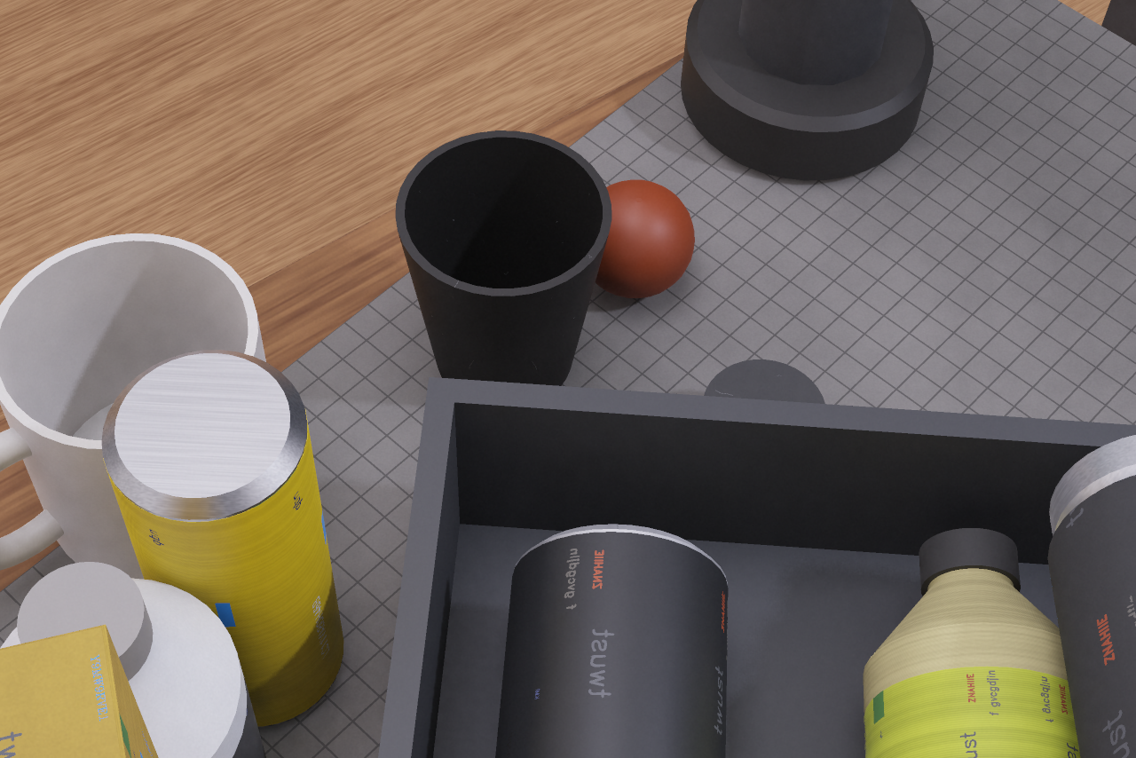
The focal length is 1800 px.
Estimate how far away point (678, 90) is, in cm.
72.3
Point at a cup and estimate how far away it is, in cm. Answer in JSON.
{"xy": [503, 240], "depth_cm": 63.3}
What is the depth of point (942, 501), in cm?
57.1
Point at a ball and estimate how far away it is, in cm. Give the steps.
Position in the image: (645, 240)
Edge pixels: (641, 297), (654, 182)
Size in the image = √((654 - 641)² + (297 - 182)²) = 116 px
Physical size ≈ 4.1 cm
Depth = focal length × physical size / size in the image = 1800 × 4.1 / 116 = 63.6 cm
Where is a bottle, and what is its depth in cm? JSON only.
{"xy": [969, 663], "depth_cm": 50.4}
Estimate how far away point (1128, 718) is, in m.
0.45
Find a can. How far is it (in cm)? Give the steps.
Position in the image: (232, 515)
Edge pixels: (141, 569), (321, 507)
Size in the image = √((321 - 141)² + (569 - 507)²) = 190 px
Physical size ≈ 5.1 cm
Depth = focal length × physical size / size in the image = 1800 × 5.1 / 190 = 48.3 cm
